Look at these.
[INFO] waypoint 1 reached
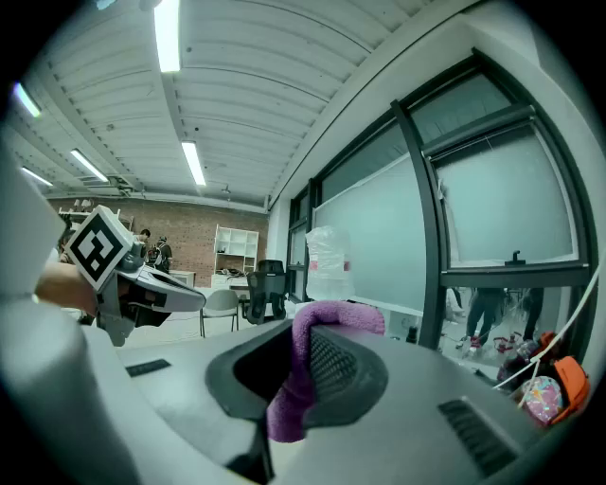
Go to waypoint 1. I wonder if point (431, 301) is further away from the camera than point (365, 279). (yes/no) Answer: No.
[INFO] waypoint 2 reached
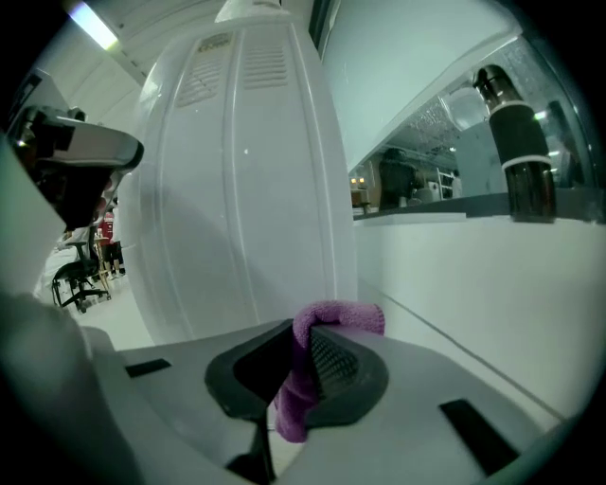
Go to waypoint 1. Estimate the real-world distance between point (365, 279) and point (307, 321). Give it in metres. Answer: 1.335 metres.
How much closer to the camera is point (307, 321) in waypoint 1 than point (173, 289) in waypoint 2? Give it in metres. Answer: 0.023 metres.
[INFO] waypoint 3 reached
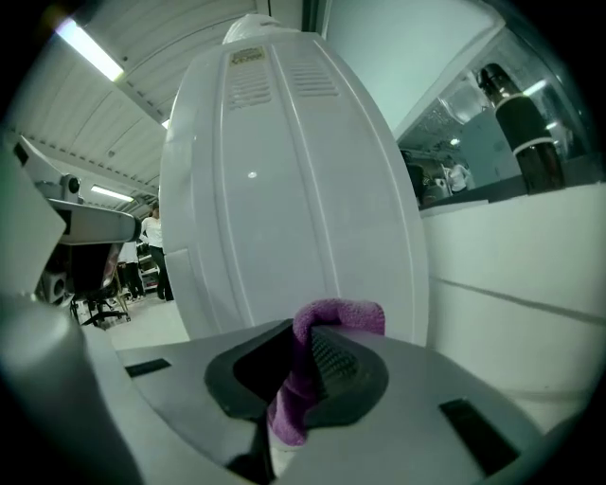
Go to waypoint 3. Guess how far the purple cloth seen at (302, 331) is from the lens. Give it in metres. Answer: 0.093 metres.
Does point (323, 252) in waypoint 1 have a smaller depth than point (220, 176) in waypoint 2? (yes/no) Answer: No.
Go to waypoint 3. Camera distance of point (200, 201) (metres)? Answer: 0.114 metres.
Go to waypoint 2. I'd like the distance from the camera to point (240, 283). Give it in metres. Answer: 0.125 metres.
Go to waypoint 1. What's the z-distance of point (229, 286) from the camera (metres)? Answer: 2.719 metres.
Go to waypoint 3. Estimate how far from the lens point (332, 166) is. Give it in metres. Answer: 0.120 metres.
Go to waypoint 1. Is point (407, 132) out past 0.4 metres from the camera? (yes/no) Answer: Yes.
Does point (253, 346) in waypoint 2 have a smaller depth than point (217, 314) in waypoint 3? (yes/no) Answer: Yes.
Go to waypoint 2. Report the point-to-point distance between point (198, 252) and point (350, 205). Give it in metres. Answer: 0.150 metres.
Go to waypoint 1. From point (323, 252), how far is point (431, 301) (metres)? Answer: 0.728 metres.
